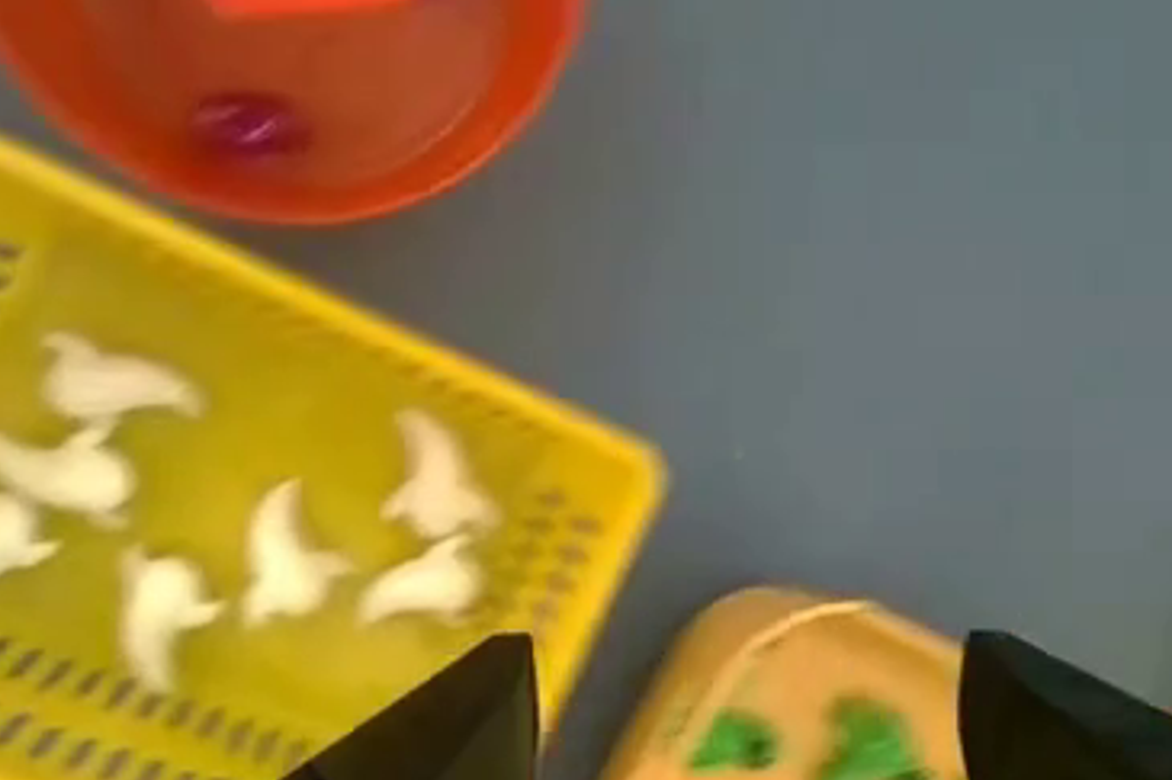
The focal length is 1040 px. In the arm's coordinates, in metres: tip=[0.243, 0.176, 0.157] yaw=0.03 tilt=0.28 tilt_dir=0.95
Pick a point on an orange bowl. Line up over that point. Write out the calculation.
Orange bowl: at (415, 81)
Going straight down, the gripper lands at: (621, 528)
Error right in the image ~ -0.041 m
Error up in the image ~ 0.099 m
Image right, in the arm's axes = (cos(yaw), sin(yaw)) = (cos(0.03), sin(0.03)) = (1.000, 0.030)
Image up, in the arm's axes = (-sin(yaw), cos(yaw)) = (-0.030, 1.000)
Move = error right * image right + error up * image up = -0.041 * (1.000, 0.030) + 0.099 * (-0.030, 1.000) = (-0.044, 0.098) m
Target = tip + move = (0.243, 0.176) + (-0.044, 0.098) = (0.199, 0.274) m
Length of the move = sqrt((-0.044)**2 + 0.098**2) = 0.107 m
Lined up to begin with (within 0.02 m)? 0.107 >= 0.02, so no
